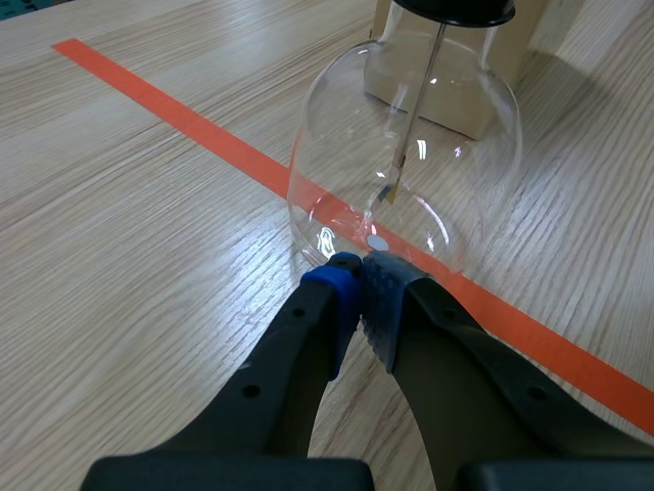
**Question:** Assess if the spot at pixel (x=255, y=403) is at a larger distance from the camera than the spot at pixel (x=272, y=130).
1: Yes
2: No
**Answer:** 2

**Question:** Camera-to-spot at pixel (x=143, y=345) range?
1: 6.5 inches
2: 3.5 inches
**Answer:** 1

**Question:** does the spot at pixel (x=634, y=157) sit closer to the lens than the spot at pixel (x=414, y=215) does
1: No
2: Yes
**Answer:** 1

**Question:** Looking at this photo, is the spot at pixel (x=247, y=145) farther from the camera than the spot at pixel (x=282, y=426)?
1: No
2: Yes
**Answer:** 2

**Question:** What is the distance between the spot at pixel (x=272, y=130) and the spot at pixel (x=414, y=215), measured point to point?
1: 2.7 inches
2: 4.2 inches
3: 6.7 inches
4: 1.7 inches
**Answer:** 2

